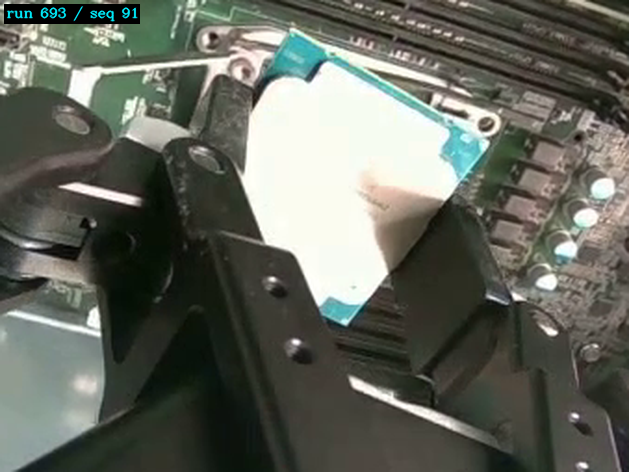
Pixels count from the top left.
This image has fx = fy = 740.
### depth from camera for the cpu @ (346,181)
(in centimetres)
approximately 14.2 cm

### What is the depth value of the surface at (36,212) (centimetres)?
approximately 10.0 cm

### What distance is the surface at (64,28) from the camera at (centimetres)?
approximately 22.6 cm

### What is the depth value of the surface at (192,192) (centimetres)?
approximately 10.1 cm

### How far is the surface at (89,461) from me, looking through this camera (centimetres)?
approximately 6.6 cm

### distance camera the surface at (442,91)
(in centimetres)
approximately 24.0 cm

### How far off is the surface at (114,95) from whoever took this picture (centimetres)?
approximately 23.8 cm

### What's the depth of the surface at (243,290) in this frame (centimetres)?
approximately 8.3 cm

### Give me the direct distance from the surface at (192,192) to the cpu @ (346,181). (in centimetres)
approximately 4.7 cm

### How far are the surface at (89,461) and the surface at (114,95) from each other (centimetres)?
approximately 19.0 cm

